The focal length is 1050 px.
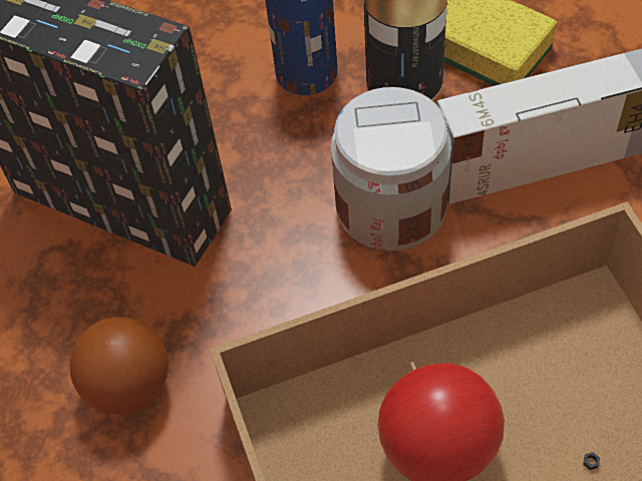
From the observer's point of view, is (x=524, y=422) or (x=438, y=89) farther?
(x=438, y=89)

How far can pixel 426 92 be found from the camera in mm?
843

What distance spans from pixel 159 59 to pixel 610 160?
1.242ft

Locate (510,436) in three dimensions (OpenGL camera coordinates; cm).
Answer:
(12.7, -13.2, -70.8)

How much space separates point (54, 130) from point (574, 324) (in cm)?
39.0

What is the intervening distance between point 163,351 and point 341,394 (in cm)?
12.7

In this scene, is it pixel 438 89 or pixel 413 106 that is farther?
pixel 438 89

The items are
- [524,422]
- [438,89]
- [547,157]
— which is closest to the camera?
[524,422]

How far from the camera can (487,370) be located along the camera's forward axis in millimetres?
736

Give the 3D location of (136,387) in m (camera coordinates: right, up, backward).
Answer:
(-0.122, -0.097, -0.694)

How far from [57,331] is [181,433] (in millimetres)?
129

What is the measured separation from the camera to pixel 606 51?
89.4cm

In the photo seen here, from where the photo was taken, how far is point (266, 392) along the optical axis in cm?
73.7

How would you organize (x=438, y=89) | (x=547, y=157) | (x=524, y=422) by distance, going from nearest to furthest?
1. (x=524, y=422)
2. (x=547, y=157)
3. (x=438, y=89)

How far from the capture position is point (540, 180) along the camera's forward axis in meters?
0.82

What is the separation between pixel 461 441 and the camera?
0.63 meters

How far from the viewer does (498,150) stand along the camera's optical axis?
77.6 cm

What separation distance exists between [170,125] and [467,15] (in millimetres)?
320

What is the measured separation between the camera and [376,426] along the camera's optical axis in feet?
2.35

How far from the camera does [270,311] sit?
0.78m

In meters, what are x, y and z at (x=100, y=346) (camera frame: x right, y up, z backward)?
(-0.145, -0.070, -0.692)

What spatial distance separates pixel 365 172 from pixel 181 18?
313 millimetres
